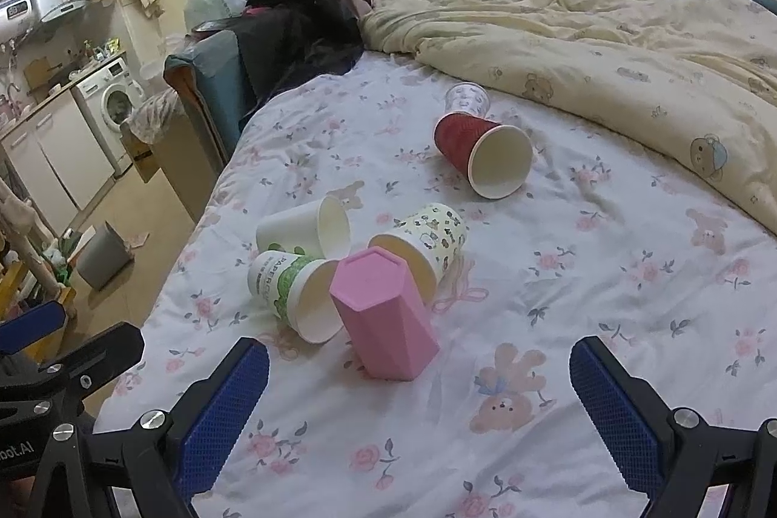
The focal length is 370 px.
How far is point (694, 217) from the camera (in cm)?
32.1
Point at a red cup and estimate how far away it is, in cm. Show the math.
Location: (492, 153)
Endpoints: (459, 171), (511, 125)
Apparent span = sqrt((511 - 459)^2 + (171 - 125)^2) = 69 px
Actual span: about 7.7 cm
Depth = focal length * actual span / apparent span = 370 * 7.7 / 69 = 41.3 cm
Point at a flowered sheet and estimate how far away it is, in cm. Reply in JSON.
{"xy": [469, 489], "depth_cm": 18.6}
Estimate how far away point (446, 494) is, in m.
0.188
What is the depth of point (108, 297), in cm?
112.8
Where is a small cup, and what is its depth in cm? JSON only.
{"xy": [294, 285], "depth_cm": 28.0}
